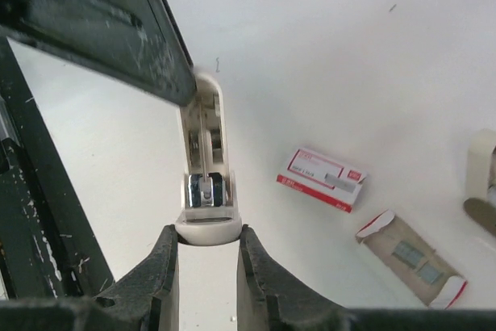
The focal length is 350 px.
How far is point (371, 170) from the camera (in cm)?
30.9
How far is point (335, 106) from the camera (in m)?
0.343
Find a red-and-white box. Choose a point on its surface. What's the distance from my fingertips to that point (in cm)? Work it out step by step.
Where the fingertips would meet: pixel (211, 234), depth ≈ 14.9 cm
Red-and-white box: pixel (318, 175), depth ≈ 29.4 cm
Forward = object depth − fingertip depth = 29.4 − 14.9 = 14.5 cm
Right of the fingertips ≈ 8.9 cm
Down from the fingertips ≈ -3.3 cm
Straight-line distance = √(forward² + right² + down²) = √(14.5² + 8.9² + (-3.3)²) = 17.3 cm
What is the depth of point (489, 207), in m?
0.263
